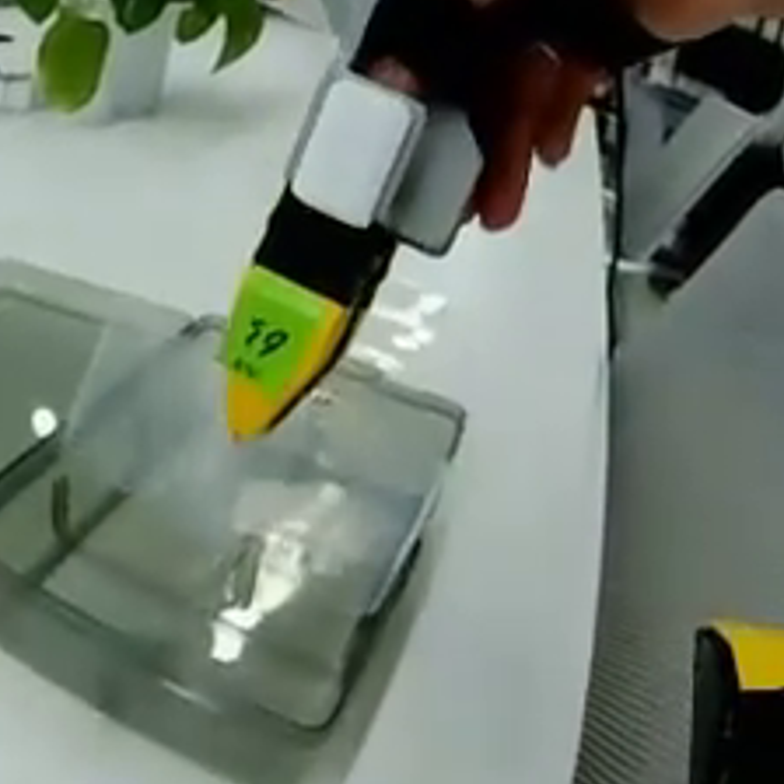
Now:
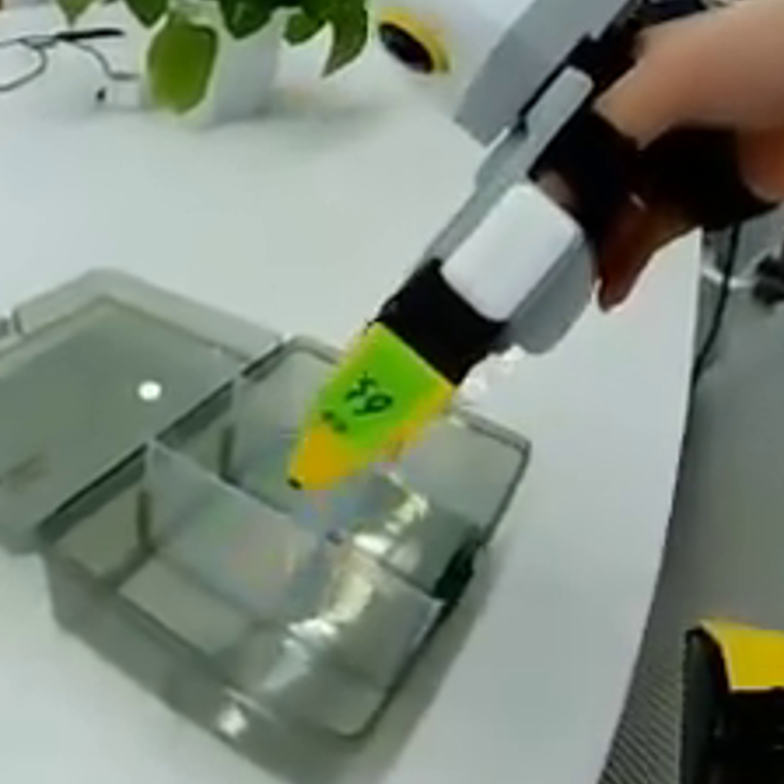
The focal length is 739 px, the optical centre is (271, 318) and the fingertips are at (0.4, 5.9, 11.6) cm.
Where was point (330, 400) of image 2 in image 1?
[234, 350]
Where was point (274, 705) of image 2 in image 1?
[222, 697]
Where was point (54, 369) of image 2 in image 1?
out of view
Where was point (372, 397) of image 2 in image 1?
[268, 335]
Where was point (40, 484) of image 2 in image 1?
out of view
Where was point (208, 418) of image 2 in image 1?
[118, 405]
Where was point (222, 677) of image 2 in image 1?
[160, 671]
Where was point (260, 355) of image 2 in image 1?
[169, 337]
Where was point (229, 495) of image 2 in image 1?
[148, 482]
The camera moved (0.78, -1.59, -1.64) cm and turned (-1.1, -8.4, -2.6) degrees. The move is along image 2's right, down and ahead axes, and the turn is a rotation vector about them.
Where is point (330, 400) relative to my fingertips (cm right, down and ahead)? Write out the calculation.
Match in image 1: (234, 350)
Lens distortion: small
Corrected for the turn = (234, 350) rotated by (1.1, 8.4, 2.6) degrees = (341, 337)
Disparity in y = 337 − 400 = -63 px
Pixels from centre = 337 − 318 = 19 px
Depth = (focal length × move down − pixels from centre × move ahead) / disparity = (739 × (-1.59) − 19 × (-1.64)) / (-63) = (-1175.01 − (-31.16)) / (-63) = -1143.85 / (-63) = 18.2 cm
Right of the camera = (x − centre x) × depth / focal length = (330 − 271) × 18.2 / 739 = 1.5 cm
Down from the camera = (y − centre y) × depth / focal length = (400 − 318) × 18.2 / 739 = 2.0 cm
From the fingertips = (right, down, depth) − fingertips = (1.5, 2.0, 18.2) − (0.4, 5.9, 11.6) = (1.1, -3.9, 6.6) cm
Would closing now pinch that exact spot? no
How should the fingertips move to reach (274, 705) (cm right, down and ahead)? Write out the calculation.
Match in image 1: (222, 697)
Lens distortion: too large to triangulate
Depth ≈ 17.4 cm
Right of the camera ≈ 0.1 cm
Down from the camera ≈ 10.1 cm
From the fingertips = (right, down, depth) − fingertips = (0.1, 10.1, 17.4) − (0.4, 5.9, 11.6) = (-0.3, 4.2, 5.8) cm
Would closing now pinch that exact spot? no
